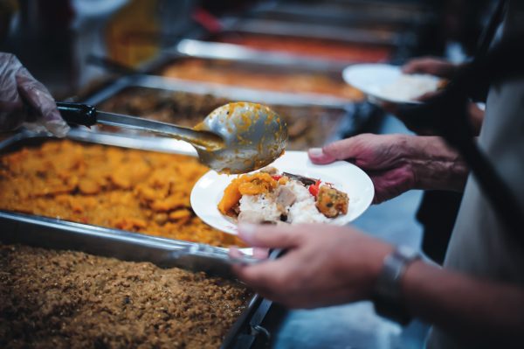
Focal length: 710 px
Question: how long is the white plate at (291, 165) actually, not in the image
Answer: 222 mm.

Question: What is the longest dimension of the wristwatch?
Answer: 70 mm.

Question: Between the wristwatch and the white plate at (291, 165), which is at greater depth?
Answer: The white plate.

